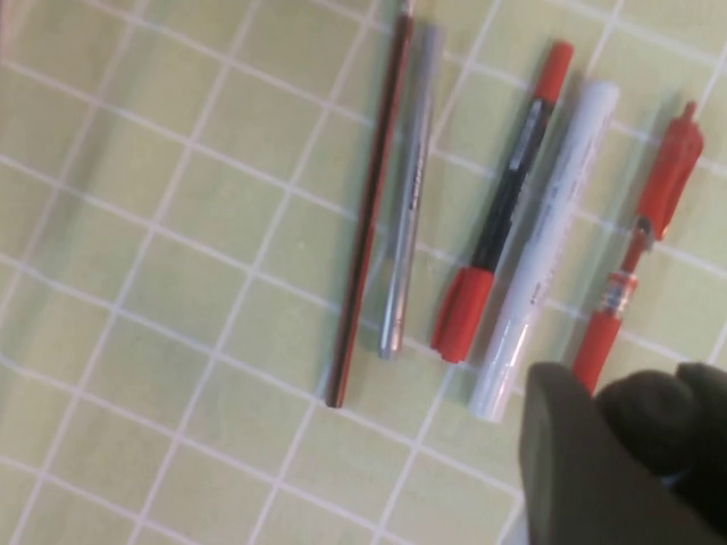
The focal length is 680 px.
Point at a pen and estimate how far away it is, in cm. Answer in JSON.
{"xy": [528, 286], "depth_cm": 27.8}
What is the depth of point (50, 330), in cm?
30.3
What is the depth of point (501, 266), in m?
0.289
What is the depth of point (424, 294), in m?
0.293
